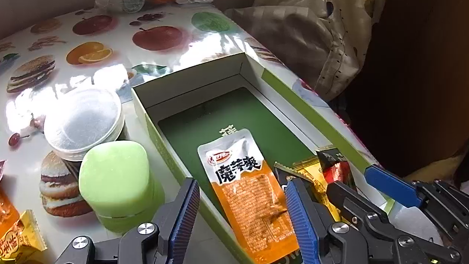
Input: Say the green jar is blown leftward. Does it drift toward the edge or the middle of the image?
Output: The edge.
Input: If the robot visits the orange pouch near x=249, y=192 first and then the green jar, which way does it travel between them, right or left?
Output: Left.
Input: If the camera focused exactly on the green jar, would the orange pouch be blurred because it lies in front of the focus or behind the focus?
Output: Behind the focus.
